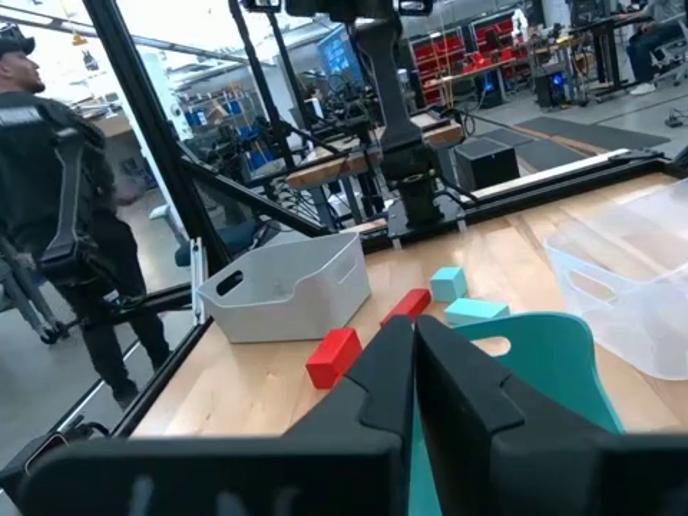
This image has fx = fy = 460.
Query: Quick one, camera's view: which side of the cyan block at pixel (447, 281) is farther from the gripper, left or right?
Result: Right.
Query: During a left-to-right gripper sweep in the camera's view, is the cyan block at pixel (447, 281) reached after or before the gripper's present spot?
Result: After.
